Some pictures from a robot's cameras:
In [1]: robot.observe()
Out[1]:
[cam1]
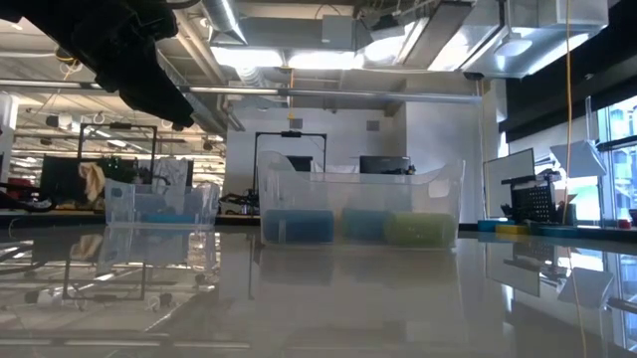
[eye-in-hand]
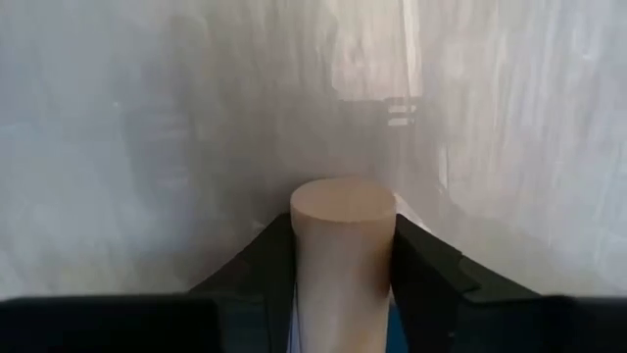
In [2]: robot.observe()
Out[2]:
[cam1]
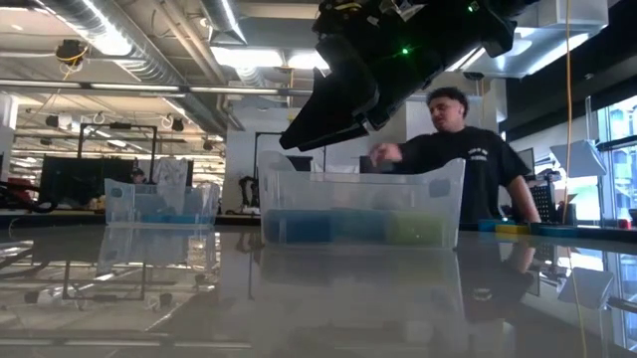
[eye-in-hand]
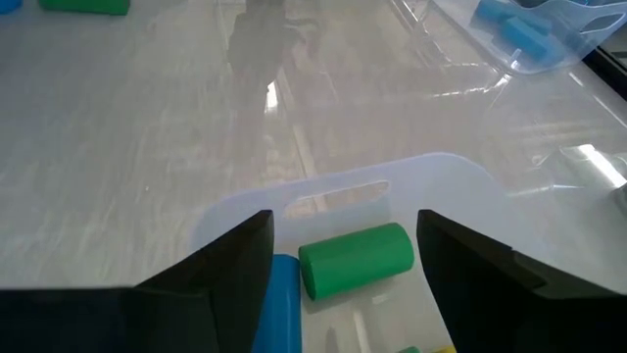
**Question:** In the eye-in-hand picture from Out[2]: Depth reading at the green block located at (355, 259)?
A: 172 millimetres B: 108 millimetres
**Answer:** A: 172 millimetres

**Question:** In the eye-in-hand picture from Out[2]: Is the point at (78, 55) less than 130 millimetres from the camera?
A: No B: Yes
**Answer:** A: No

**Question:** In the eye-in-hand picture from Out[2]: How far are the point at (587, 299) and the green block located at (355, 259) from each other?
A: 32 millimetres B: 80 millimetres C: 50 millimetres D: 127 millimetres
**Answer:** D: 127 millimetres

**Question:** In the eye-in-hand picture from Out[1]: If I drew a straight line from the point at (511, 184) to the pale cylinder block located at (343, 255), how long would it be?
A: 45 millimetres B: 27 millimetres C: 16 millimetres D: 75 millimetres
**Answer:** D: 75 millimetres

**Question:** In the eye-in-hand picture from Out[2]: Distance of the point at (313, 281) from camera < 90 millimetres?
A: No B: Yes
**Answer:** A: No

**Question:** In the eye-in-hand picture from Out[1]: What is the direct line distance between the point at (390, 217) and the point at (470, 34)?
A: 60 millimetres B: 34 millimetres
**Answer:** A: 60 millimetres

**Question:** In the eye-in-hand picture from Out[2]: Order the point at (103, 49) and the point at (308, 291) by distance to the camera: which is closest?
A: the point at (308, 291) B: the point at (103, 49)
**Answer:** A: the point at (308, 291)

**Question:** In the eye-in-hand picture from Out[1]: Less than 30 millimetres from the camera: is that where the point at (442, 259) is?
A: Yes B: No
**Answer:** B: No

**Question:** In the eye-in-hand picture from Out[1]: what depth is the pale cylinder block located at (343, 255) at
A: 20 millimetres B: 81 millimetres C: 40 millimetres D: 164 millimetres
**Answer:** B: 81 millimetres

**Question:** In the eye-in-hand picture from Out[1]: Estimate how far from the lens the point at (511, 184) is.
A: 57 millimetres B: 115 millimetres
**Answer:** B: 115 millimetres

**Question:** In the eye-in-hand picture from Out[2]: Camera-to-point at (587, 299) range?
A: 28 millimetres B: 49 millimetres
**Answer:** B: 49 millimetres

